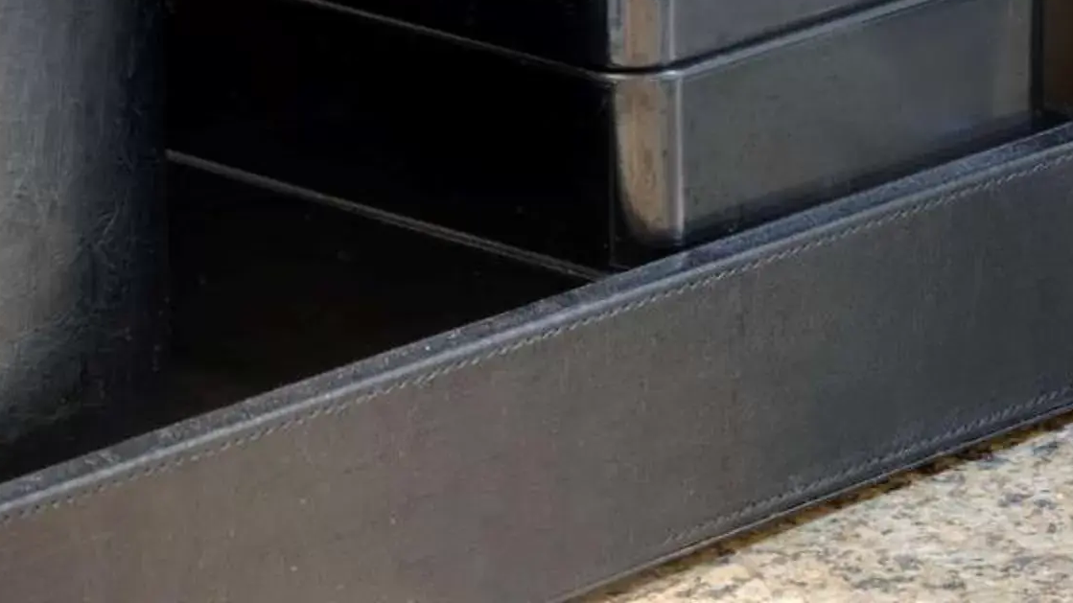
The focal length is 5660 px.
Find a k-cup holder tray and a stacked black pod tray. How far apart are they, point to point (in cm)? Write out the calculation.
K-cup holder tray: pixel (597, 124), depth ≈ 104.2 cm
Stacked black pod tray: pixel (594, 9), depth ≈ 103.7 cm
Gap in the image plane ≈ 2.1 cm
Depth gap = 104.2 - 103.7 = 0.5 cm
Distance = sqrt(gap in the image plane^2 + depth gap^2) = sqrt(2.1^2 + 0.5^2) = 2.2 cm
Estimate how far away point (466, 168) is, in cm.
106.7
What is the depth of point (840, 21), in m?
1.068
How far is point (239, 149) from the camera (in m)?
1.113
